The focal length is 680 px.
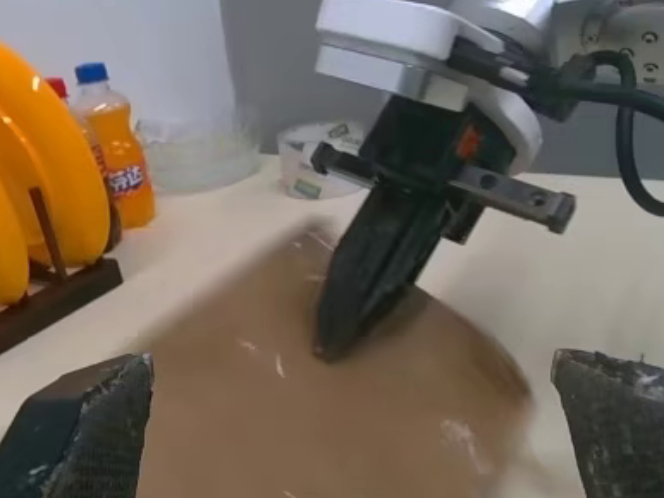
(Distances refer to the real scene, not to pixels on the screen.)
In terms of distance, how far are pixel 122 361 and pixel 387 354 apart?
169mm

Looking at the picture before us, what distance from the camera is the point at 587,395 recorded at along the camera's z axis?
0.308 feet

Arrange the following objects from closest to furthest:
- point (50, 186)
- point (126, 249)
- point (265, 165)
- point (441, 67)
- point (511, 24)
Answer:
point (441, 67) < point (511, 24) < point (50, 186) < point (126, 249) < point (265, 165)

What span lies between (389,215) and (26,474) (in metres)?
0.20

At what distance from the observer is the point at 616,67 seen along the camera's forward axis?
275 mm

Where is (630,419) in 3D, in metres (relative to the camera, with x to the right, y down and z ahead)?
(0.036, 0.021, 0.082)

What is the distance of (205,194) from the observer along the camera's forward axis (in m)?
0.76

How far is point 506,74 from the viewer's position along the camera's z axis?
224 mm

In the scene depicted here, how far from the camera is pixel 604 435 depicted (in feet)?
0.29

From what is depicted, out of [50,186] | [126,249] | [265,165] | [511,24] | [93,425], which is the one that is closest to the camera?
[93,425]

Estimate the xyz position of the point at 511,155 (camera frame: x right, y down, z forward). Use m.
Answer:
(0.068, -0.035, 0.265)

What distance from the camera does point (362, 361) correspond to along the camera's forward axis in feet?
0.83

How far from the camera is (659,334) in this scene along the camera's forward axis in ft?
1.27

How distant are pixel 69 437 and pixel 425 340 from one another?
206 mm

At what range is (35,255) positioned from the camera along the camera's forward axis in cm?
54.4

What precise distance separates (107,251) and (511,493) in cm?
45.3

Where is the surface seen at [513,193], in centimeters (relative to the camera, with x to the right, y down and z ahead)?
(6.2, -1.9, 23.9)

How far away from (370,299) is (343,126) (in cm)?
51.4

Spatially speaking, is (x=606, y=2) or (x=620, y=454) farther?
(x=606, y=2)

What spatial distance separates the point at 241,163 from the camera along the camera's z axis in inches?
30.88

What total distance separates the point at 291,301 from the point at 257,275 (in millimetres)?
17

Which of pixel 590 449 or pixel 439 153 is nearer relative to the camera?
pixel 590 449

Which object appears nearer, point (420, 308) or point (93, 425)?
point (93, 425)
